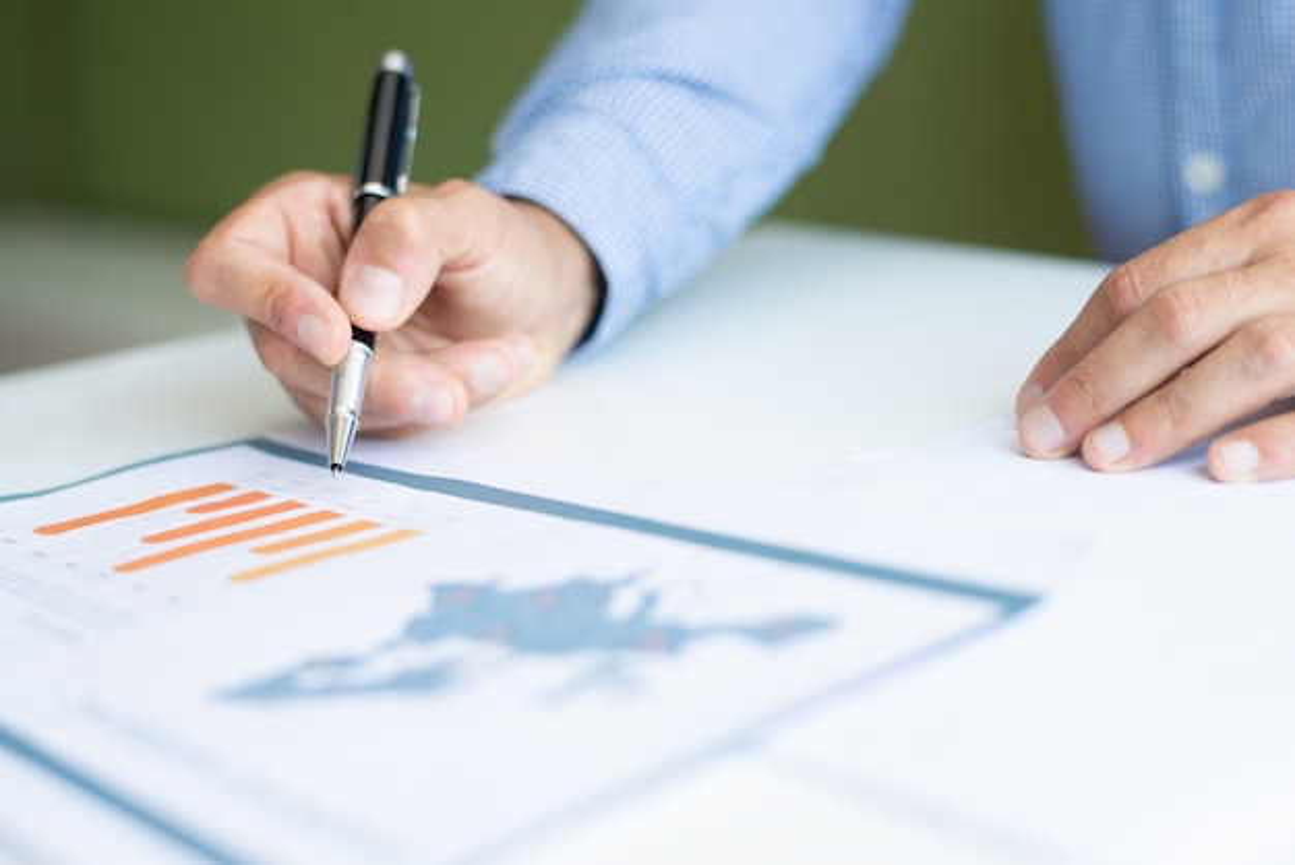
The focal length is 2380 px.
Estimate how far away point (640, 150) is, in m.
0.830
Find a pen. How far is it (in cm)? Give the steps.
Location: (371, 193)
Edges: (334, 474), (400, 52)
Size in the image = √((400 − 334)² + (474 − 52)²) = 427 px
Actual size ≈ 13.3 cm
Distance from the camera = focal length × actual size ÷ size in the image = 2380 × 13.3 ÷ 427 = 74.1 cm
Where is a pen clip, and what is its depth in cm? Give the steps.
Location: (408, 139)
Edges: (402, 193), (412, 79)
Size in the image = √((412 − 402)² + (193 − 79)²) = 114 px
Actual size ≈ 3.6 cm
Distance from the camera = focal length × actual size ÷ size in the image = 2380 × 3.6 ÷ 114 = 75.2 cm
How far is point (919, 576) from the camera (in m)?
0.533
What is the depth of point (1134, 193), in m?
0.908
